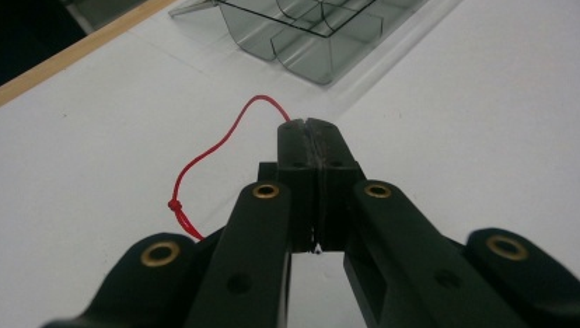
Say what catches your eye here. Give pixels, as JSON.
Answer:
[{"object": "thread", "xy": [222, 142]}]

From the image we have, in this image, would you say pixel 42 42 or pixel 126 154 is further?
pixel 42 42

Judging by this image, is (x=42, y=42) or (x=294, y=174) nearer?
(x=294, y=174)

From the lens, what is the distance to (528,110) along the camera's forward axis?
7.22 inches

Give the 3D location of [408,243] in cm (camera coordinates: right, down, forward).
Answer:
(2.4, 1.6, 6.1)

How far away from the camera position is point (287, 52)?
23.2 centimetres

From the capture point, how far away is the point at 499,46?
22.1 cm

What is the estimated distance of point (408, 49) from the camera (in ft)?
0.780

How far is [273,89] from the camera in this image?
241 millimetres

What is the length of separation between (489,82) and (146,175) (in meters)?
0.242

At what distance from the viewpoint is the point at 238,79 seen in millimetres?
257

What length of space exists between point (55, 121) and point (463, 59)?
13.49 inches

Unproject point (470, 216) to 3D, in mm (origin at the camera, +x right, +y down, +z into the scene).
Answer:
(91, 27, 153)

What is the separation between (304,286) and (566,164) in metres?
0.151

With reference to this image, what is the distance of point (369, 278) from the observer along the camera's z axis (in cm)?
7.5

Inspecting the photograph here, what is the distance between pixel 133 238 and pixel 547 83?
0.276 m

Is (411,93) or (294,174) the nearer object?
(294,174)

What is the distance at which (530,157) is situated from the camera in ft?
0.542
